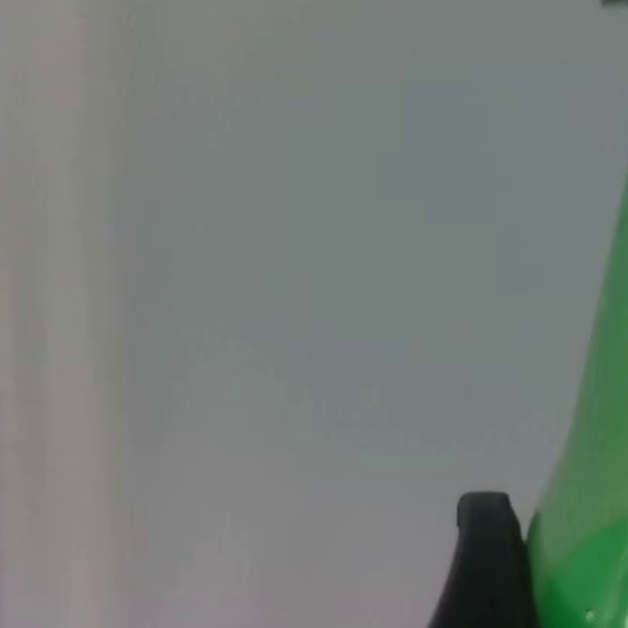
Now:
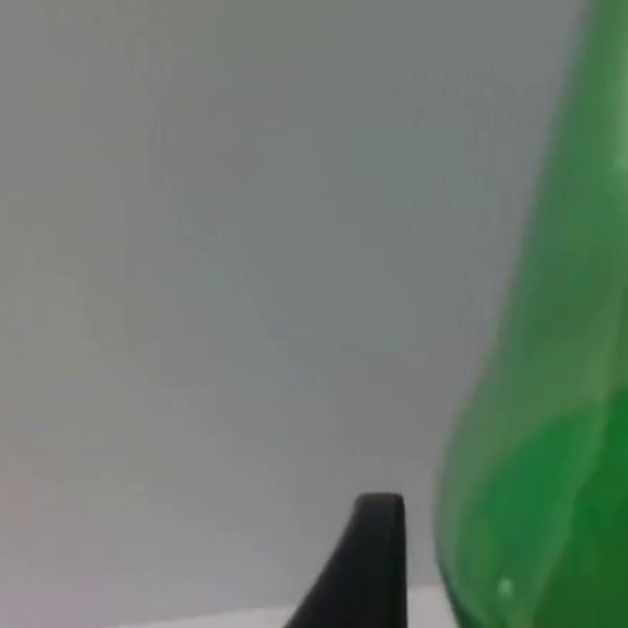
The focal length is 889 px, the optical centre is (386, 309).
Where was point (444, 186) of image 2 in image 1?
out of view
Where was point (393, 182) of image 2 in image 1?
out of view
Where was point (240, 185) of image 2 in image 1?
out of view
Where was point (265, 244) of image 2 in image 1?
out of view
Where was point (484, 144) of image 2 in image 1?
out of view
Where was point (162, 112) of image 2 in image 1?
out of view
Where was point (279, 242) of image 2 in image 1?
out of view
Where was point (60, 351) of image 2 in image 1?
out of view
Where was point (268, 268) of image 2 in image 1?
out of view
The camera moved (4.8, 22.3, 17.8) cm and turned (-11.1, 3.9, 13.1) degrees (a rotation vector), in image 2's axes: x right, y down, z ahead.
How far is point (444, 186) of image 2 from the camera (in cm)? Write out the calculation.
Match in image 1: out of view, so can't triangulate
Estimated depth ≈ 23.7 cm
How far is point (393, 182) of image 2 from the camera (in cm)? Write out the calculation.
Match in image 1: out of view, so can't triangulate
Estimated depth ≈ 23.6 cm
